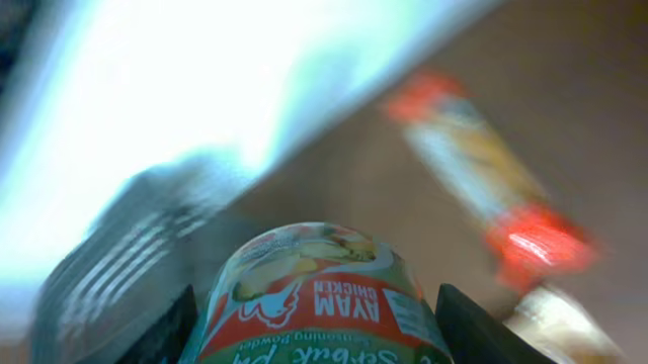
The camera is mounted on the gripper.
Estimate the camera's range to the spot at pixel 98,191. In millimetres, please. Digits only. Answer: 584
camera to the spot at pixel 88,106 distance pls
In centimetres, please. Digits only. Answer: 44.2
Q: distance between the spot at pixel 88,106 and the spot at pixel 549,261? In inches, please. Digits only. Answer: 23.3
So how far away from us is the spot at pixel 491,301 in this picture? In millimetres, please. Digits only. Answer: 376
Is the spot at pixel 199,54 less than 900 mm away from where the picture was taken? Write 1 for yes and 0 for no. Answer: 1
